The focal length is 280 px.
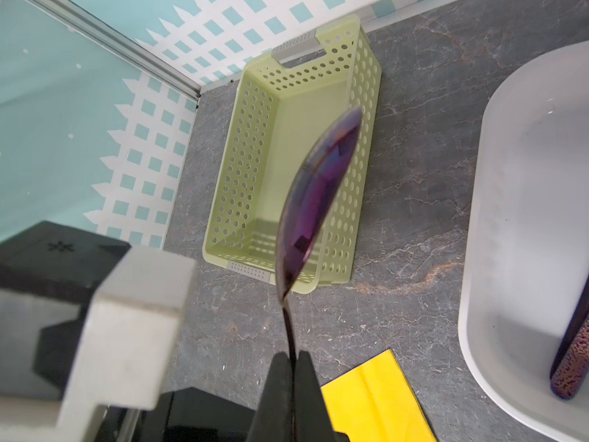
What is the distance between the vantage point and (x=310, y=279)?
0.295 m

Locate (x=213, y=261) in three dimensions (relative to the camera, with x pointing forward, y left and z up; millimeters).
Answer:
(391, 112, -52)

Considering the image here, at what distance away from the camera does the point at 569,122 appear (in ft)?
0.791

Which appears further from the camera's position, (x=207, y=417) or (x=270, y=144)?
(x=270, y=144)

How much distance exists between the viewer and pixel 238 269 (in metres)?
0.353

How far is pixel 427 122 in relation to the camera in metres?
0.321

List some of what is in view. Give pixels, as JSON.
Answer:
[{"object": "spoon", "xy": [316, 189]}]

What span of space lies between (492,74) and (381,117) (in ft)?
0.389

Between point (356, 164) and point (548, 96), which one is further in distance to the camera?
point (356, 164)

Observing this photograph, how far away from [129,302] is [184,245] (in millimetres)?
586

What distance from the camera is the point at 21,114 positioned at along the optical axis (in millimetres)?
528

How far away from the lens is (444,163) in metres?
0.301

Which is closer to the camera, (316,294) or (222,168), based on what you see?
(316,294)

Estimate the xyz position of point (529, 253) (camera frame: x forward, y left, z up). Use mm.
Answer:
(242, -201, -26)

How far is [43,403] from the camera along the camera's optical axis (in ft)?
0.211

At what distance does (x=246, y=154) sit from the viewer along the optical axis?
45.3cm

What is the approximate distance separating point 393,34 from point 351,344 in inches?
14.81

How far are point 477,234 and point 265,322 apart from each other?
305 mm
